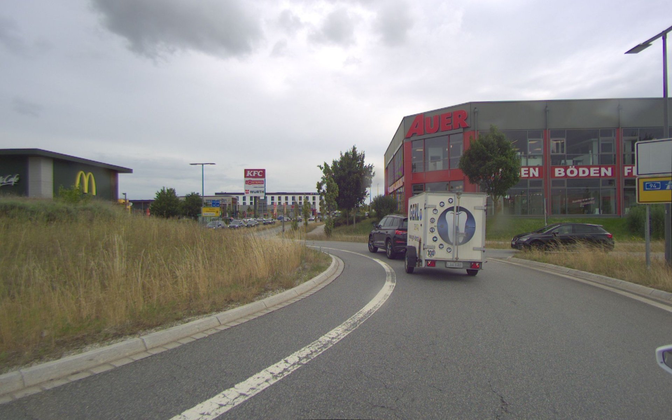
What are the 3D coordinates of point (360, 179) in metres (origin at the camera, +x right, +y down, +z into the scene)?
(2.19, -3.14, 34.21)

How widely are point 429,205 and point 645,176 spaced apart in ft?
20.4

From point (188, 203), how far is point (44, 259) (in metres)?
63.8

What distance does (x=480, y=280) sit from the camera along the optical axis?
7837mm

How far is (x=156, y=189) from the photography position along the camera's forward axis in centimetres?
5682

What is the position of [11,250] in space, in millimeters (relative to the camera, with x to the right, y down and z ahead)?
(-6339, 705, 6683)

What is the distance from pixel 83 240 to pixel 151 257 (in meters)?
1.68

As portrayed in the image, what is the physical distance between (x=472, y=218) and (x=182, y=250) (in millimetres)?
7177

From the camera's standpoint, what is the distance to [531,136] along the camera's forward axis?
33.1 metres

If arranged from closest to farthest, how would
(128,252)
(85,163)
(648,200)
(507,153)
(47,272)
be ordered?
(47,272) < (128,252) < (648,200) < (507,153) < (85,163)

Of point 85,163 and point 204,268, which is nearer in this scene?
point 204,268

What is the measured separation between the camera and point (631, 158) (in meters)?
9.35

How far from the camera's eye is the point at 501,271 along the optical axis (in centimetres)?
957

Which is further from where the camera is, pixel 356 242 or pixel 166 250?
pixel 356 242

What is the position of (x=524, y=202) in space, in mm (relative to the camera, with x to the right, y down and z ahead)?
(18725, -968, 34683)

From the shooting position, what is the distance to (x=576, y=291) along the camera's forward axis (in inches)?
277

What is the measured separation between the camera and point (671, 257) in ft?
37.2

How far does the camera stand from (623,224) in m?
26.8

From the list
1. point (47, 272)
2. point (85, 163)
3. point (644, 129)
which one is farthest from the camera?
point (85, 163)

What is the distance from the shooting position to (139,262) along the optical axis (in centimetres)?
655

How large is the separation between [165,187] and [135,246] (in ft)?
182

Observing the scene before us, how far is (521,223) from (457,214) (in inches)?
916

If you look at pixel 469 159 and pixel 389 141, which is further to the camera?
pixel 389 141
